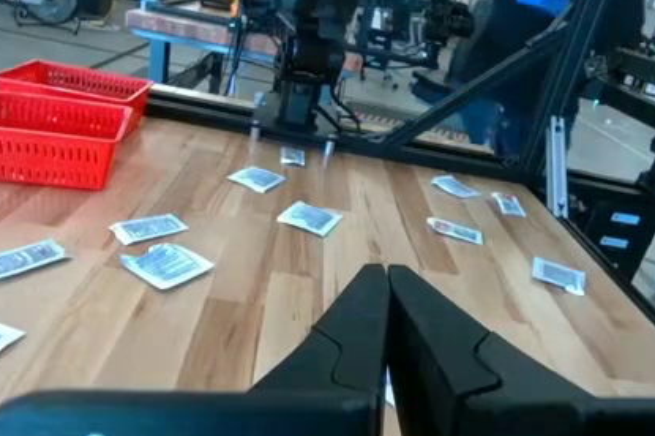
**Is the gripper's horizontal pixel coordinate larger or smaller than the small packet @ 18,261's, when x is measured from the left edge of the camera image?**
Larger.

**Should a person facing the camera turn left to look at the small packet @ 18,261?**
No.

